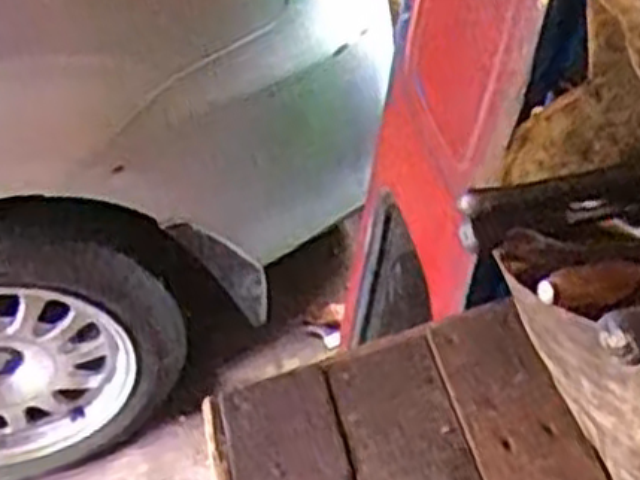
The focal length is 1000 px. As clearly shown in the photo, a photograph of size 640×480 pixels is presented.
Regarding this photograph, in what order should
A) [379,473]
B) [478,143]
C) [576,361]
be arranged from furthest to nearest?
[478,143]
[379,473]
[576,361]

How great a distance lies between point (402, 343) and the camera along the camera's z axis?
92.1 cm

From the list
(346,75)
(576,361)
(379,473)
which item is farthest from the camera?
(346,75)

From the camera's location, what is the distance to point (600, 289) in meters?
0.671

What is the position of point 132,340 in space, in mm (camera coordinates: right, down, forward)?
(-294, 158, 1637)

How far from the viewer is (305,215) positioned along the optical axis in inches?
63.63

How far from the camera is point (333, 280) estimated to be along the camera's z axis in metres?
1.726

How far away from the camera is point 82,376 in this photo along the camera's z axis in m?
1.657

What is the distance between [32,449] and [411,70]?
930 millimetres

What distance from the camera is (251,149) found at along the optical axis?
1519 millimetres

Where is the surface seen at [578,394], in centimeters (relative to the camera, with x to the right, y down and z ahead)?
(19.0, 11.5, 72.8)

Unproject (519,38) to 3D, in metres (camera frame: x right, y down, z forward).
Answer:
(0.175, -0.178, 0.860)

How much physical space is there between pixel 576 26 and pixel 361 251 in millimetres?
701

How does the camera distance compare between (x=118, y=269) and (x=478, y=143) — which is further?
(x=118, y=269)

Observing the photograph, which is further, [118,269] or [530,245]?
[118,269]

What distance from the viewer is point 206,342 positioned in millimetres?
1724

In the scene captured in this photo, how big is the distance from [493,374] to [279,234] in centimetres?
79.4

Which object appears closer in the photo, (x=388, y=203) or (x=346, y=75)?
(x=388, y=203)

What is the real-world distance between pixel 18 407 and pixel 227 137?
0.561 meters

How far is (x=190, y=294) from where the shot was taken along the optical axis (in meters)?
1.654

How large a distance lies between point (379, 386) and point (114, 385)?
0.897m

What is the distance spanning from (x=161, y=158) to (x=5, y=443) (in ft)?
1.867

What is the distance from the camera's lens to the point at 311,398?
886 mm
